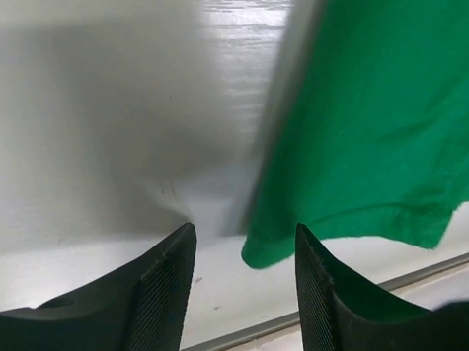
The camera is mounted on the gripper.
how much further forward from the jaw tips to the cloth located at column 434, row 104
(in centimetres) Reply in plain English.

3.5 cm ahead.

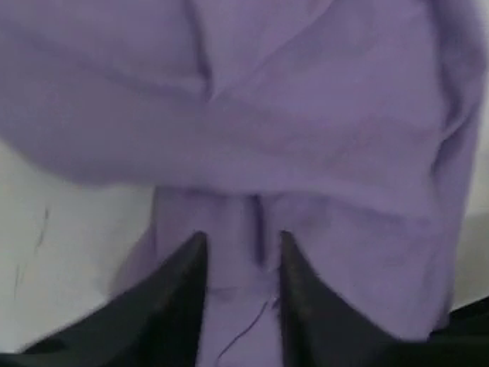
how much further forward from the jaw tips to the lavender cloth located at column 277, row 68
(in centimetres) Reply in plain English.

17.2 cm ahead.

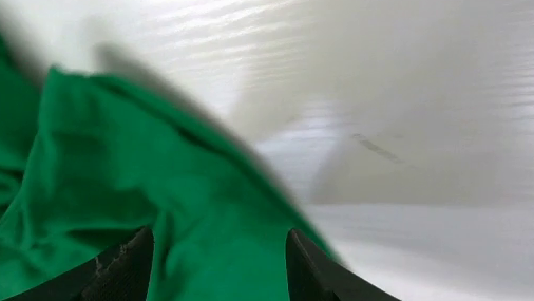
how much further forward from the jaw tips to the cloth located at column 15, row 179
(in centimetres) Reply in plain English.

3.7 cm ahead.

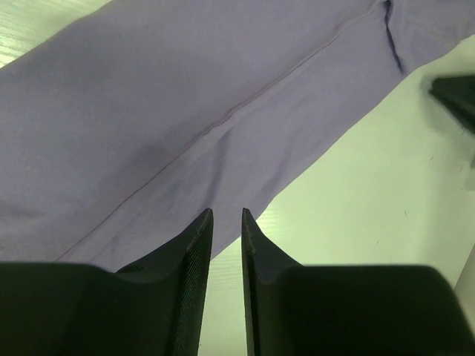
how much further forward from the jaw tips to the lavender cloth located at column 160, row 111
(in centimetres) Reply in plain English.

10.1 cm ahead.

